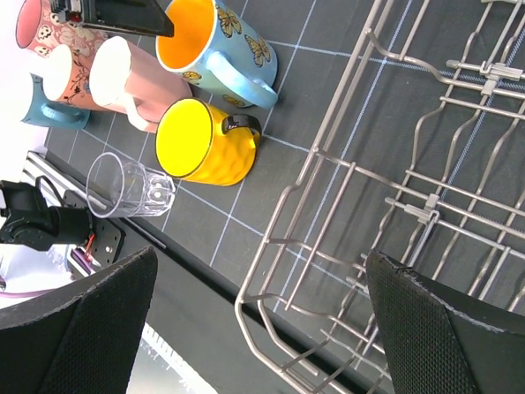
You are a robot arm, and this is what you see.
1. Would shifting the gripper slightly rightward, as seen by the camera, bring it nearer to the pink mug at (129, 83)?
no
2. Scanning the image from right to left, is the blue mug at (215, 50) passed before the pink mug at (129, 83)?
yes
